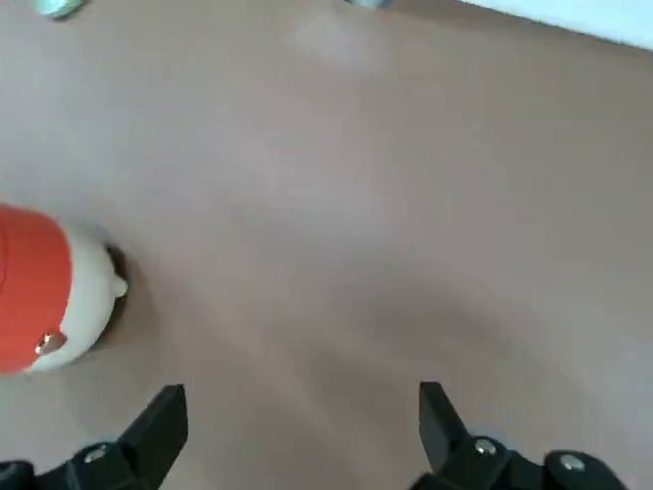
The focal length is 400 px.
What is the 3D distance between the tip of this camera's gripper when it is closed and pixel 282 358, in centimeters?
24.1

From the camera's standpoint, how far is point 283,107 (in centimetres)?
45.5

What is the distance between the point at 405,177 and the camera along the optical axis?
1.213 ft

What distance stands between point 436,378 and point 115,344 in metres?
0.399

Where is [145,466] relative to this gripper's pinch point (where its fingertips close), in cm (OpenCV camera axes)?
(-4.2, 0.6, -4.7)

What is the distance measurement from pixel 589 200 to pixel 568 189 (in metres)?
0.016

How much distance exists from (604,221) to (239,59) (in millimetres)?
444

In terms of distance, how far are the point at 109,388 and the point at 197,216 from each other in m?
0.240

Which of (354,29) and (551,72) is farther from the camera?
(354,29)

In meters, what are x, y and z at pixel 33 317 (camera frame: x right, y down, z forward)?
(-0.299, 0.072, 0.397)

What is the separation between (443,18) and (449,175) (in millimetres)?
164

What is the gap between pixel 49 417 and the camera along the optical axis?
52.6 cm

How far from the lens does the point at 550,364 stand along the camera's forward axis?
28.7 cm

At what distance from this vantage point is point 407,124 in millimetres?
380

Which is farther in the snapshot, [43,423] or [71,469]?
[43,423]

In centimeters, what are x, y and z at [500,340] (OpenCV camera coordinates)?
(13.4, 7.3, 30.5)

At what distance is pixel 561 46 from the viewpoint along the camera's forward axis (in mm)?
330

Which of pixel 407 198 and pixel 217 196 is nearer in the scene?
pixel 407 198

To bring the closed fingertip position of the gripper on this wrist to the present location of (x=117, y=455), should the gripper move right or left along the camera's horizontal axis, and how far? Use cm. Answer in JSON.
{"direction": "left", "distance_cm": 4.3}

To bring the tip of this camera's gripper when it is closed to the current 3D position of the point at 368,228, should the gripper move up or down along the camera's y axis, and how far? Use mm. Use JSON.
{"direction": "up", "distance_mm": 72}

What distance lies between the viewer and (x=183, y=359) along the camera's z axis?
17.46 inches

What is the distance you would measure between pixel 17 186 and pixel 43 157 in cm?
7.7

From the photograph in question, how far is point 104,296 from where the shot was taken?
47.2 centimetres

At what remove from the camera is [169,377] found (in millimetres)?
447

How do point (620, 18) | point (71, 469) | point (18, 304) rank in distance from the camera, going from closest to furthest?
point (71, 469), point (620, 18), point (18, 304)

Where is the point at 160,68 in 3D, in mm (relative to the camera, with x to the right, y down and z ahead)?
(-246, -261, 576)

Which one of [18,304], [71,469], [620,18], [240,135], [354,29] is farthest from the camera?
[240,135]
